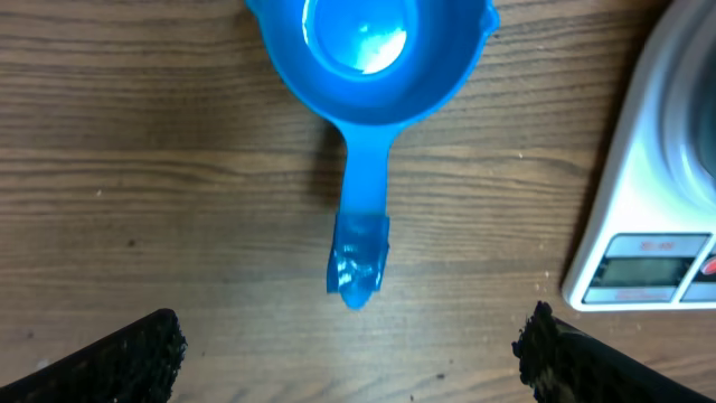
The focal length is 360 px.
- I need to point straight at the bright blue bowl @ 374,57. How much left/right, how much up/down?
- 0.008 m to the right, then 0.057 m up
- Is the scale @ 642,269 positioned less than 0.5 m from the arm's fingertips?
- yes
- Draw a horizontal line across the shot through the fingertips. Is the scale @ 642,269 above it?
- yes
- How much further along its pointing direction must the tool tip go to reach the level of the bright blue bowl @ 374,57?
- 0.124 m
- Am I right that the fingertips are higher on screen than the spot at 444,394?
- yes
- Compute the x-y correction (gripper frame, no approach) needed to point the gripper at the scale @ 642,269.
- 0.179 m to the right, then 0.066 m down
